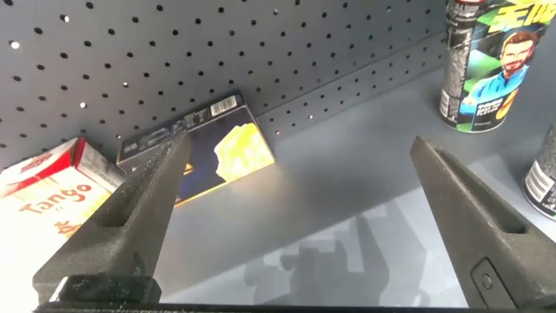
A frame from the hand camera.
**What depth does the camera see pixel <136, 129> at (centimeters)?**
Approx. 33.5 centimetres.

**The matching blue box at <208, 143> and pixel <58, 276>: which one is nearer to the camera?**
Pixel <58, 276>.

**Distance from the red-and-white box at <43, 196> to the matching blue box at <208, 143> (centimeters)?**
Approx. 17.9 centimetres.

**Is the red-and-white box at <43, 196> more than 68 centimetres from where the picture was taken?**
No.

